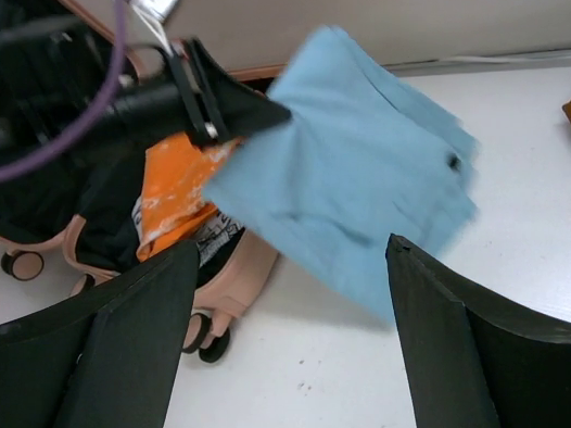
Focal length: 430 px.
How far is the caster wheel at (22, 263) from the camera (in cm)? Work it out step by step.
Real size ~ 5.0 cm
Endpoints: (22, 252), (22, 280)
Size in pixels = 280 - 252 = 28 px
Depth = focal length * real size / size in pixels = 430 * 5.0 / 28 = 76.8 cm
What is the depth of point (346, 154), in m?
0.414
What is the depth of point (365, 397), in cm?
47.5
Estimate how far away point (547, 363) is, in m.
0.050
